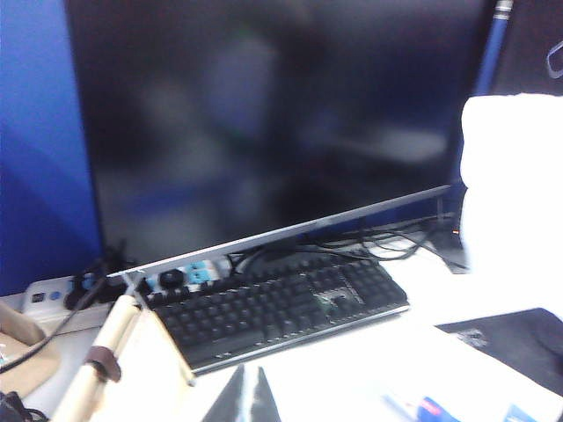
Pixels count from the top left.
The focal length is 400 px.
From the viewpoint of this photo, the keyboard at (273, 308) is 58 centimeters away.
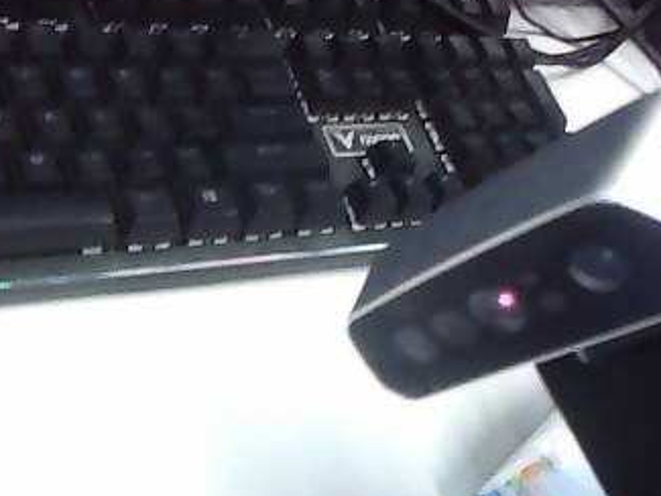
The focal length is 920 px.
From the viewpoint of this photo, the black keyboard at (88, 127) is 34 centimeters away.
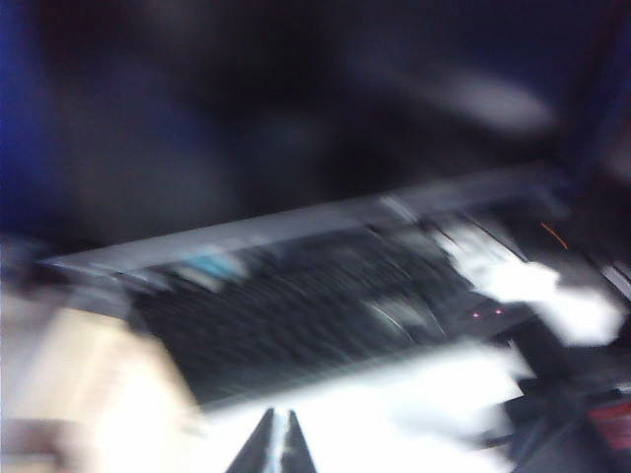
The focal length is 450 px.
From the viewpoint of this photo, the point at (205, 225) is 34 centimeters away.
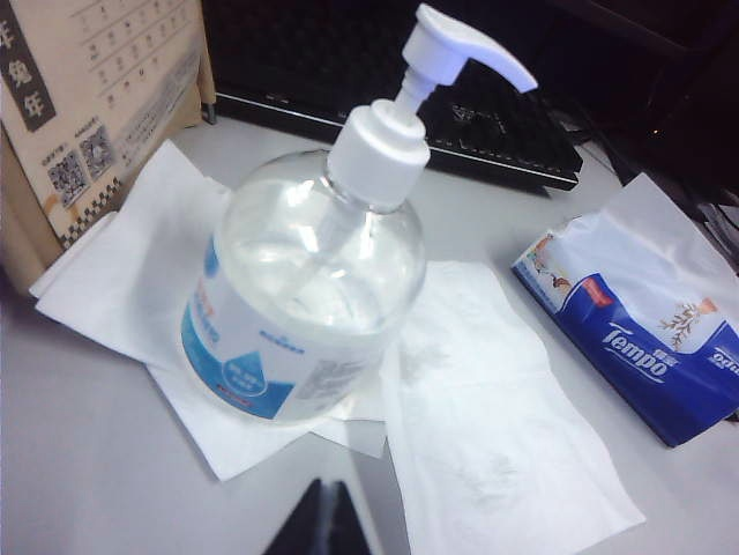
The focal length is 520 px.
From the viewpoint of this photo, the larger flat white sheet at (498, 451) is 27 centimeters away.
